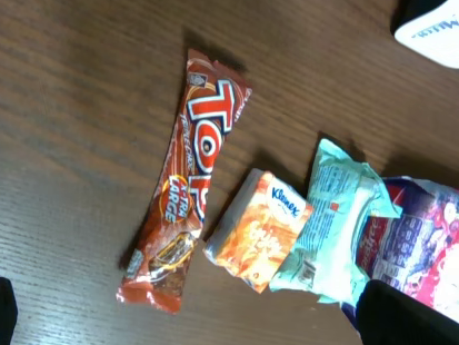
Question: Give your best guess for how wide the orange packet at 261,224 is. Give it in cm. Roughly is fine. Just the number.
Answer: 5

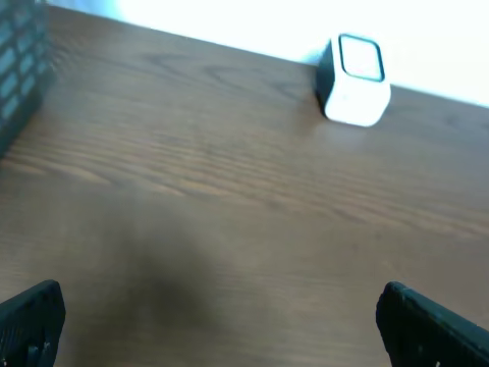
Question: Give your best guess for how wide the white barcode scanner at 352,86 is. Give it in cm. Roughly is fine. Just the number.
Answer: 11

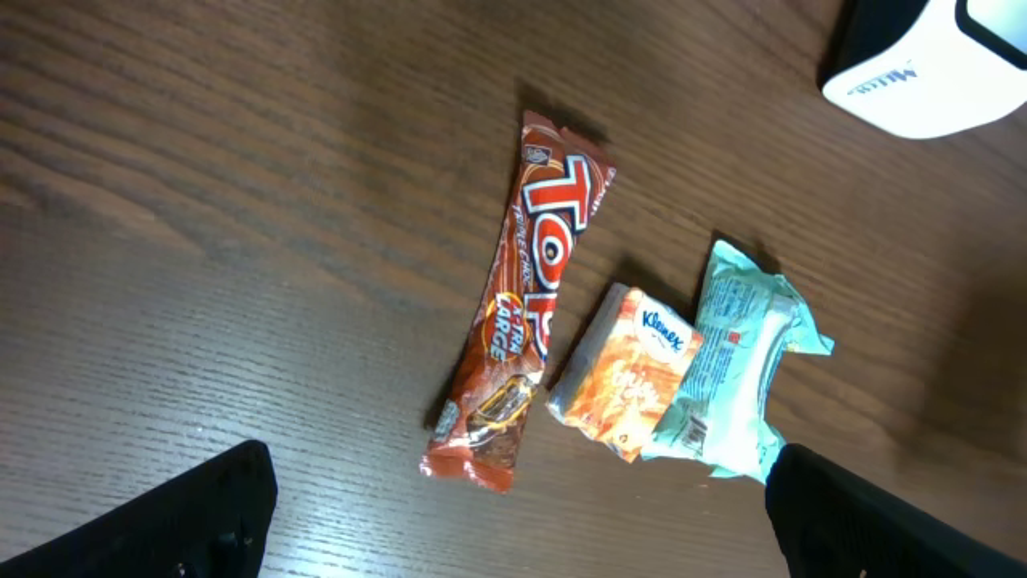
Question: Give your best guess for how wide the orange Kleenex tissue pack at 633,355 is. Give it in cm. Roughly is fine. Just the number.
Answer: 5

